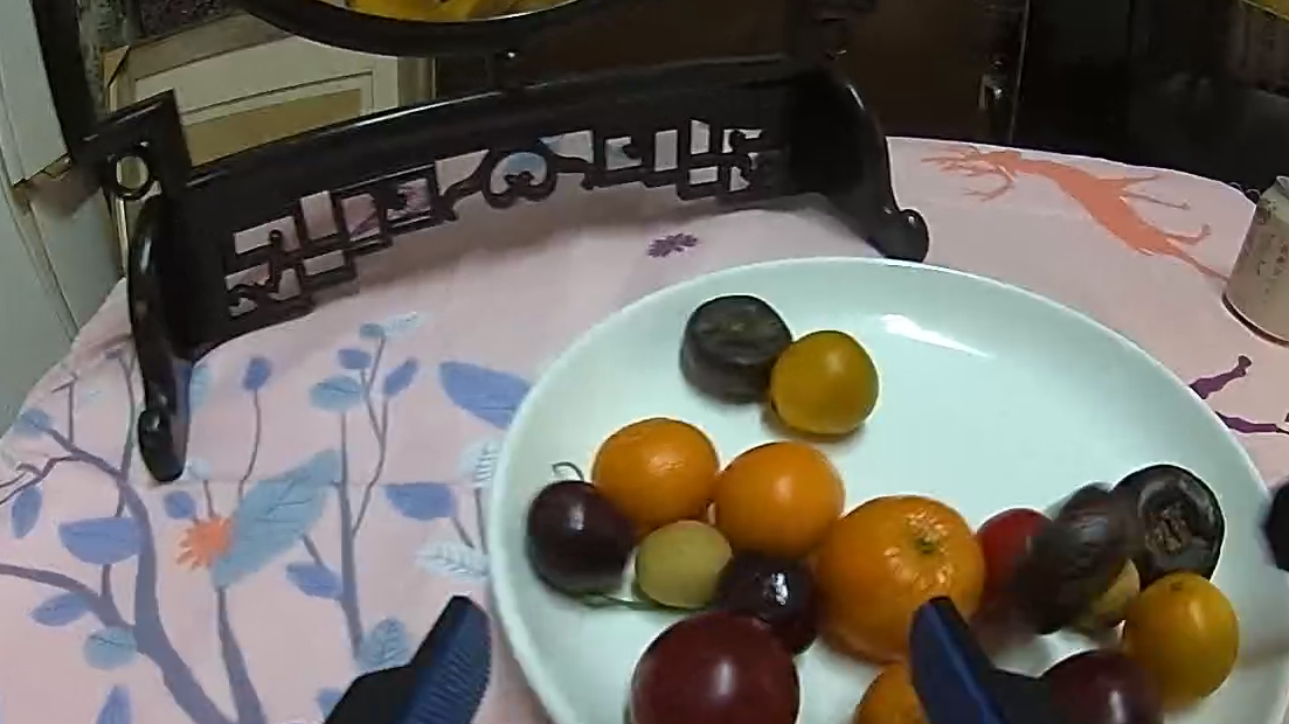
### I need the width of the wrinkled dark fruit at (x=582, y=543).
2.8 centimetres

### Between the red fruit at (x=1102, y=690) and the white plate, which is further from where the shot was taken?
the white plate

